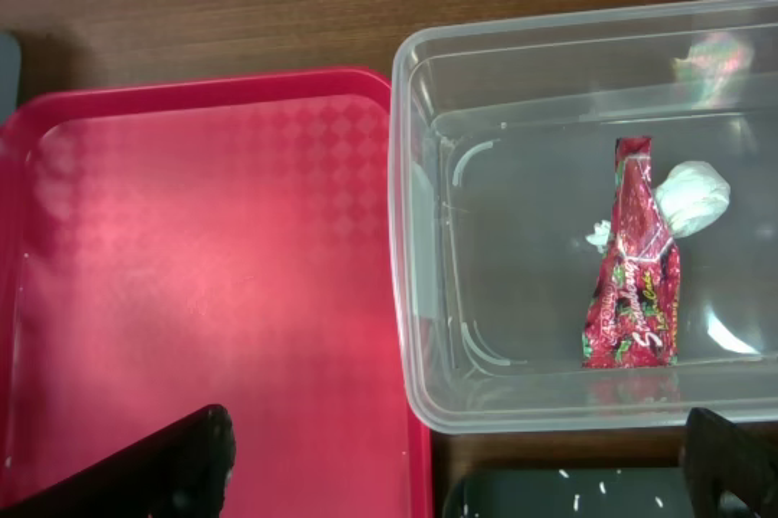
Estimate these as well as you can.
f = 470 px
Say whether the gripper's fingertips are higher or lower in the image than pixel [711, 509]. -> higher
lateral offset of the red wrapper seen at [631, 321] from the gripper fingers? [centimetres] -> right: 10.0
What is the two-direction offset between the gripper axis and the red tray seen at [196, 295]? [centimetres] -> left: 17.6; down: 8.2
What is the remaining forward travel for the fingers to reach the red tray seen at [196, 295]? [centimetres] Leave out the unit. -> 20.0
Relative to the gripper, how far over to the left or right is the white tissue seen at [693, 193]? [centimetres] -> right: 13.5
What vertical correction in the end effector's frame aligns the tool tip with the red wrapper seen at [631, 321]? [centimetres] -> down: 7.5
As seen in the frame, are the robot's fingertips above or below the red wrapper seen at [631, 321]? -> below
